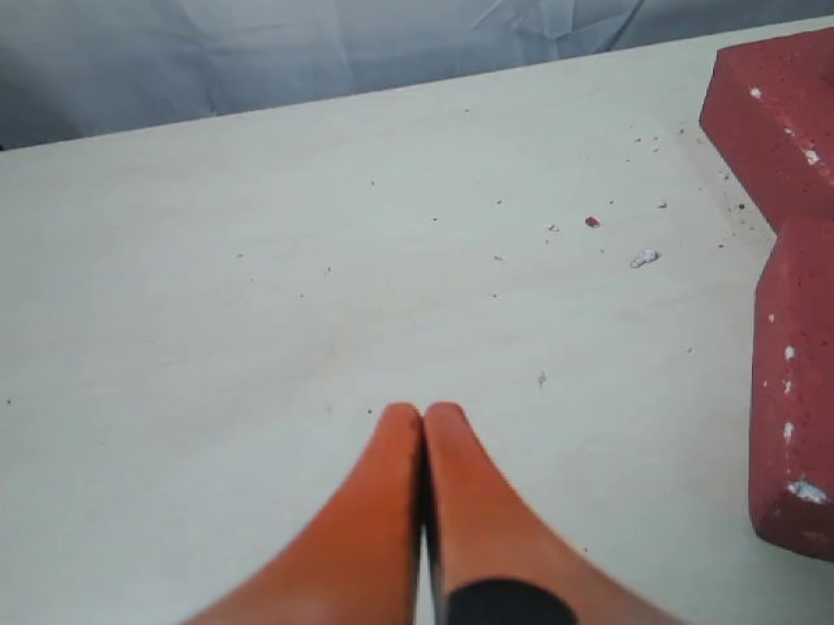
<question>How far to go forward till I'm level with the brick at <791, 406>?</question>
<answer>Something like 8 cm.</answer>
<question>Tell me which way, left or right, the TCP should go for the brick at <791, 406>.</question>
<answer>Should be right.</answer>
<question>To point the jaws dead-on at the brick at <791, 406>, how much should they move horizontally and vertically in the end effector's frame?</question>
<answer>You'd move 12 cm to the right and 4 cm down.</answer>
